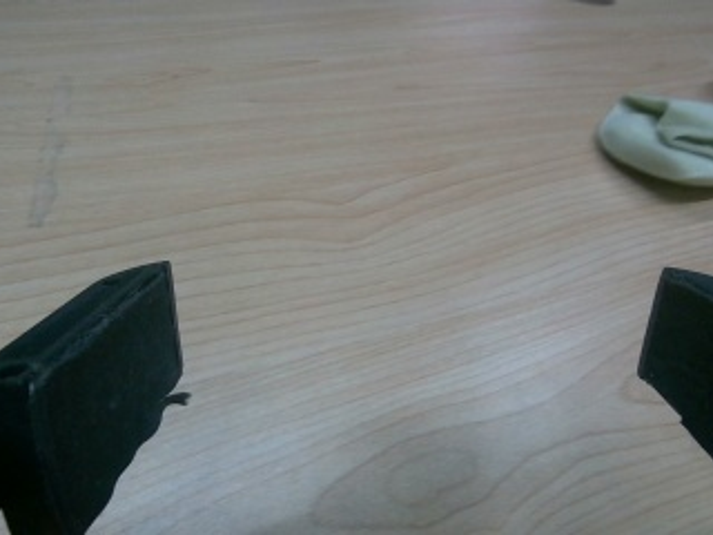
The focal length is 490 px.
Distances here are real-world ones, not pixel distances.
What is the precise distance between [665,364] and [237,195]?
0.175 m

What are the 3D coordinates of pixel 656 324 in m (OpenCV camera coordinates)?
(0.055, 0.010, 0.087)

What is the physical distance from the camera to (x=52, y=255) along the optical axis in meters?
0.180

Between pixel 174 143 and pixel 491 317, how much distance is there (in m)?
0.177

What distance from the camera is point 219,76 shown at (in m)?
0.308

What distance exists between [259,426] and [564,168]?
195mm

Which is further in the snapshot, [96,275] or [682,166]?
[682,166]

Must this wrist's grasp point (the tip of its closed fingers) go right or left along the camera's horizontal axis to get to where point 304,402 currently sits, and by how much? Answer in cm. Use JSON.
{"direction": "left", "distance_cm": 2.7}

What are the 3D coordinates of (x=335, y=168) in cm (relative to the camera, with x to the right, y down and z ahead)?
(-1.0, -4.7, 23.2)

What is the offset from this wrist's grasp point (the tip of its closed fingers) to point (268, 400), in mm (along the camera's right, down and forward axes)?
(-37, 31, 26)

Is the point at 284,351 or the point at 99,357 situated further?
the point at 284,351

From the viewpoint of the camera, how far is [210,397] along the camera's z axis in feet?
0.457

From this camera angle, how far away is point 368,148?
248 millimetres

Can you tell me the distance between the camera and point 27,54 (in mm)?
322

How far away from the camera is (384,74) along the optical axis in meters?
0.322

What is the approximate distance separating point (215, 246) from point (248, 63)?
19.1 centimetres

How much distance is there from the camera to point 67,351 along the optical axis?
0.061 metres

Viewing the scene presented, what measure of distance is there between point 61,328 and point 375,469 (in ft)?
0.286

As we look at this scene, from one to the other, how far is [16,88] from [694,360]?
0.349 meters

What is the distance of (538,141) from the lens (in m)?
0.260

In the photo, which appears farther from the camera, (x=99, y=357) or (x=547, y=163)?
(x=547, y=163)

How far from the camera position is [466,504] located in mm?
120

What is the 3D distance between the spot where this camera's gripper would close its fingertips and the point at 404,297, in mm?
58

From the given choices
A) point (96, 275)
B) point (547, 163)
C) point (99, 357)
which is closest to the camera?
point (99, 357)

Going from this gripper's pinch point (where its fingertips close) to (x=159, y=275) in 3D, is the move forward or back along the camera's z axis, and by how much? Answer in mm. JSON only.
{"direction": "back", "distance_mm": 31}

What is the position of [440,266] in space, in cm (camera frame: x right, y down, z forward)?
(3.2, 0.0, 18.4)

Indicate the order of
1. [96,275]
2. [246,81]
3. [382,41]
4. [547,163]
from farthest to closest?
[382,41]
[246,81]
[547,163]
[96,275]
